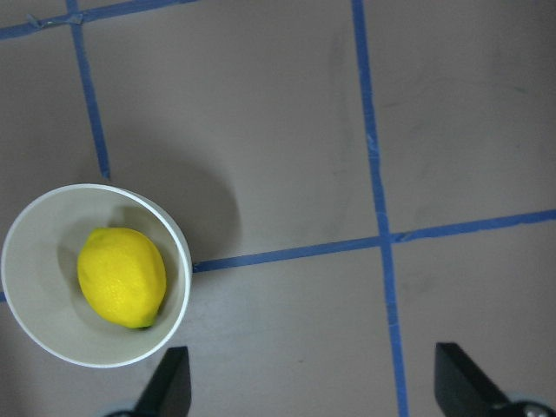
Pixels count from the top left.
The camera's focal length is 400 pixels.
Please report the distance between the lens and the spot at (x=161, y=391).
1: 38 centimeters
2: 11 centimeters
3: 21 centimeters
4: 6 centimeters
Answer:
2: 11 centimeters
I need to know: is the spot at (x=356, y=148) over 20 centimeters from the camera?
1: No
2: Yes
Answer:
2: Yes
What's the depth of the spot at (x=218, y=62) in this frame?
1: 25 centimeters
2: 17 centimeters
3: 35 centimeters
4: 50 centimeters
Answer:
3: 35 centimeters
